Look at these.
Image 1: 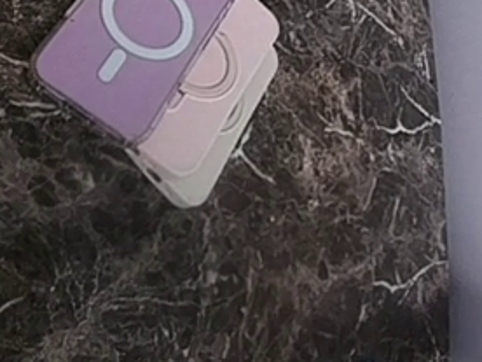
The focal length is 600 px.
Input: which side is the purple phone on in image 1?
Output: Left
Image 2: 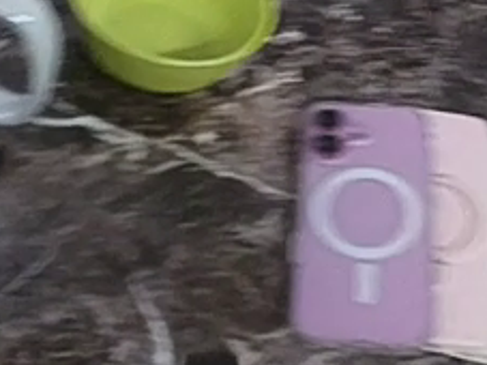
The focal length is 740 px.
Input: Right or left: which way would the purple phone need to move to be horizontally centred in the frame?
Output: Left
